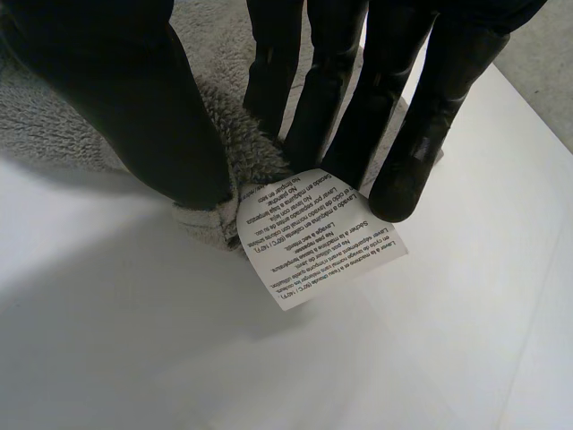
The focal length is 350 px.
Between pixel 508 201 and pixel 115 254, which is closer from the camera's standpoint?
pixel 115 254

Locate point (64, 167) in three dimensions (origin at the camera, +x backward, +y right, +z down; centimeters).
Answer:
(-14.8, -9.2, -1.9)

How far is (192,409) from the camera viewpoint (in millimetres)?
133

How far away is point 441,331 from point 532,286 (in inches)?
5.21

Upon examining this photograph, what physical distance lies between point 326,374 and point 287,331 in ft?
0.090

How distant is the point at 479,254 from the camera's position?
0.888 ft

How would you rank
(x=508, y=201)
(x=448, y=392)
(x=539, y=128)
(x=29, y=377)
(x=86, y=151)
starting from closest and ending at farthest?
(x=29, y=377) → (x=86, y=151) → (x=448, y=392) → (x=508, y=201) → (x=539, y=128)

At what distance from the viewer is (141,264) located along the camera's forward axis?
0.147 metres

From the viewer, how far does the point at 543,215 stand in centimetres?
36.9

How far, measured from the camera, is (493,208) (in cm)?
31.8

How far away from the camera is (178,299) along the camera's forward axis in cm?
14.7

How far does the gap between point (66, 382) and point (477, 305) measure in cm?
24.2

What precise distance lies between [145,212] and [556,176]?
513mm

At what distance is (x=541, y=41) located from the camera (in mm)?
521

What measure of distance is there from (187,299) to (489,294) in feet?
0.717

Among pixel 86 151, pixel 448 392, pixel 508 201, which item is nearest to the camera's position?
pixel 86 151

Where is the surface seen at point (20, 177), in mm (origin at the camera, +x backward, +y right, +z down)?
(-140, -106, -14)

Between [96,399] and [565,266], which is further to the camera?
[565,266]

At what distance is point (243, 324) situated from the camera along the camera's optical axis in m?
0.156

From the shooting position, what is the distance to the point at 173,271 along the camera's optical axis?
0.151m

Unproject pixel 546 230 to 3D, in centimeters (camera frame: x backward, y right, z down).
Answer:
(-35.3, 26.6, 1.9)

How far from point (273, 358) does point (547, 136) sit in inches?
22.66

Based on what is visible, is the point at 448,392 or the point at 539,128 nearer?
the point at 448,392
